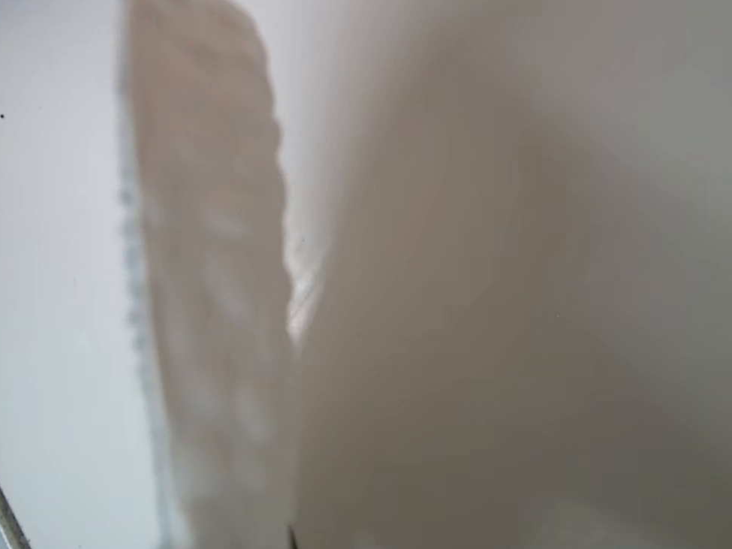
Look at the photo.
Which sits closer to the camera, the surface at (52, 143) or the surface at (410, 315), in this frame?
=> The surface at (410, 315).
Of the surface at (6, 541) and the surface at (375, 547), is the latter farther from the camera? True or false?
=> False.
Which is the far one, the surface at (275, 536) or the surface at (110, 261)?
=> The surface at (110, 261).
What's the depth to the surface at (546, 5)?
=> Approximately 9.3 cm.
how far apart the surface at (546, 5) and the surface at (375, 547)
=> Approximately 10.2 cm.
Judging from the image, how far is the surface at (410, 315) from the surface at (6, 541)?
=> Approximately 18.8 cm.
